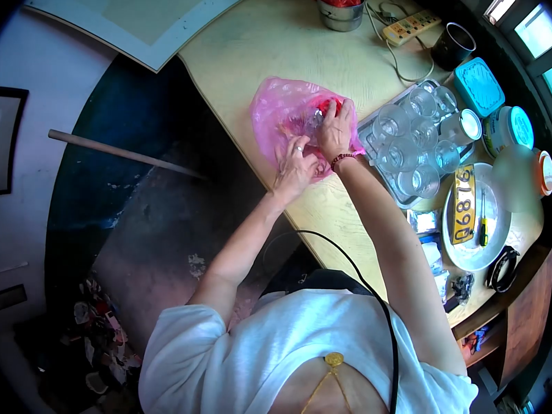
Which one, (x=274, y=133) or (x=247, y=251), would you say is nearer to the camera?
(x=247, y=251)

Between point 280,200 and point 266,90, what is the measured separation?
0.252 meters

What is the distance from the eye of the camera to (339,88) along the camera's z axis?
49.8 centimetres

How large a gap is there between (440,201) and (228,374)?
601 mm

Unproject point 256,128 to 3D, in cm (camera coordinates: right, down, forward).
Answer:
(-4.7, -18.5, 47.4)

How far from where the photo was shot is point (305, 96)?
44.2 centimetres

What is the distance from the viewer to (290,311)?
0.832 ft

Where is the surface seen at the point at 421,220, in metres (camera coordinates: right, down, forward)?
(0.374, 0.035, 0.453)

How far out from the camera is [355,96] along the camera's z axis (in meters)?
0.490

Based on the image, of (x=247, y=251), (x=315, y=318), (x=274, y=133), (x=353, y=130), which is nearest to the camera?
(x=315, y=318)

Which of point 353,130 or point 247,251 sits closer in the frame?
point 247,251

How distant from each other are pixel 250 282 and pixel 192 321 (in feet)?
4.336

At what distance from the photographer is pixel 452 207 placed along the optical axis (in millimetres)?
412

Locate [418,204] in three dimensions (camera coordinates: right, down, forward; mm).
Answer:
(372, -5, 464)

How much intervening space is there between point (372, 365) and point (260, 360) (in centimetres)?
12.3

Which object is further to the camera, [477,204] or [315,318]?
[477,204]

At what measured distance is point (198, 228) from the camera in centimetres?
160.7

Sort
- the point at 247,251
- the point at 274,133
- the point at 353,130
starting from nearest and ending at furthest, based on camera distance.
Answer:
the point at 247,251 < the point at 353,130 < the point at 274,133

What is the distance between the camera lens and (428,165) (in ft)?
1.287

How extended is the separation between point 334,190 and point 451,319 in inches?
23.83

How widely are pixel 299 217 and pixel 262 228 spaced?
20.1 centimetres

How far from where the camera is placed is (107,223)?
66.25 inches

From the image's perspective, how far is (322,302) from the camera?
0.282 m
